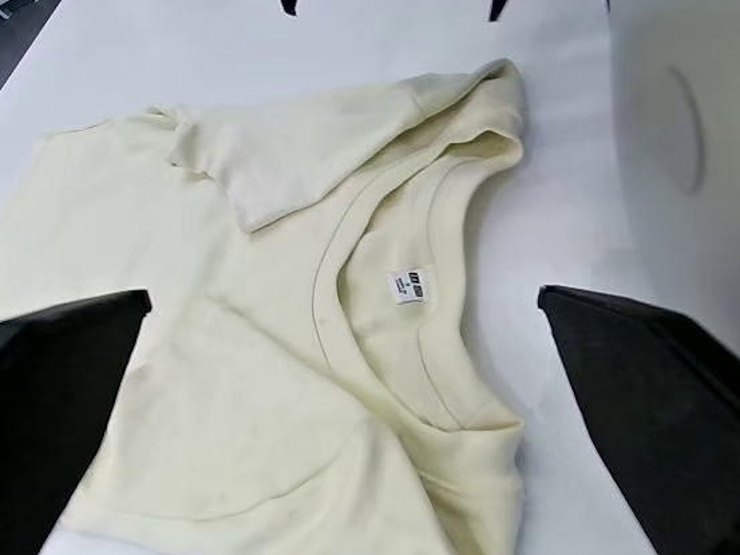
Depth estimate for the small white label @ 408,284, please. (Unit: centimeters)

around 20.4 centimeters

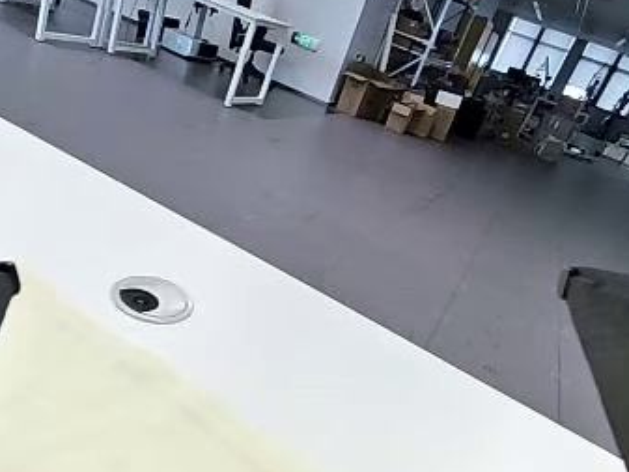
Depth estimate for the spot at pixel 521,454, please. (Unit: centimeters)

around 38.4 centimeters

